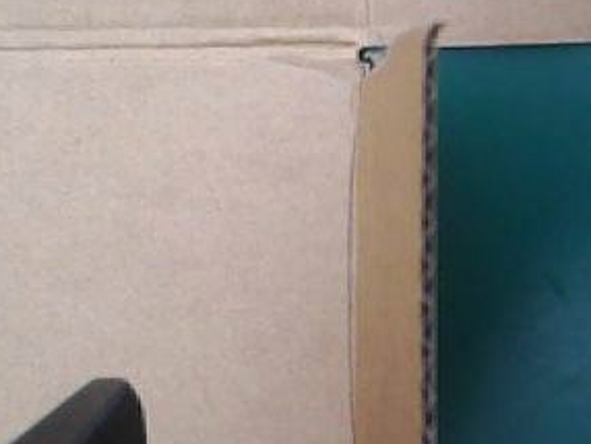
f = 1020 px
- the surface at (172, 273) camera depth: 20.8 centimeters.
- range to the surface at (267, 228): 19.9 centimeters.
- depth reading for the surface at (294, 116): 19.1 centimeters.
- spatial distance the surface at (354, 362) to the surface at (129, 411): 8.9 centimeters.
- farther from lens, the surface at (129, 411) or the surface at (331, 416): The surface at (331, 416).
